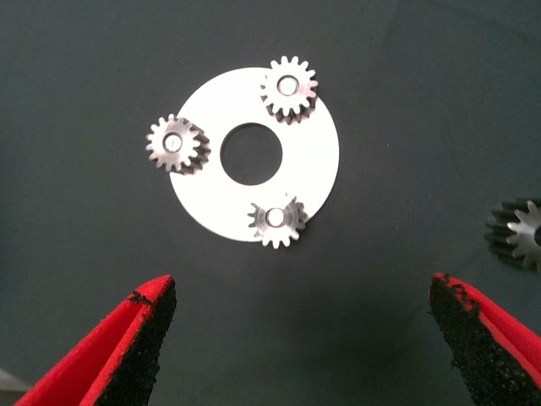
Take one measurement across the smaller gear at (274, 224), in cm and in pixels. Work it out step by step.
Real span: about 4.0 cm
Edge pixels: (252, 227), (305, 220)
Span in the image = sqrt((305 - 252)^2 + (227 - 220)^2) = 53 px
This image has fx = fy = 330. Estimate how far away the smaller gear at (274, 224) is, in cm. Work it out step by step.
Depth = focal length * real span / span in the image = 330 * 4.0 / 53 = 24.9 cm
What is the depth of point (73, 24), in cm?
27.2
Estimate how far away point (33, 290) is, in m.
0.275
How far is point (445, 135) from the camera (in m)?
0.243
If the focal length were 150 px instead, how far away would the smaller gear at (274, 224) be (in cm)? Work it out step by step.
Depth = focal length * real span / span in the image = 150 * 4.0 / 53 = 11.3 cm
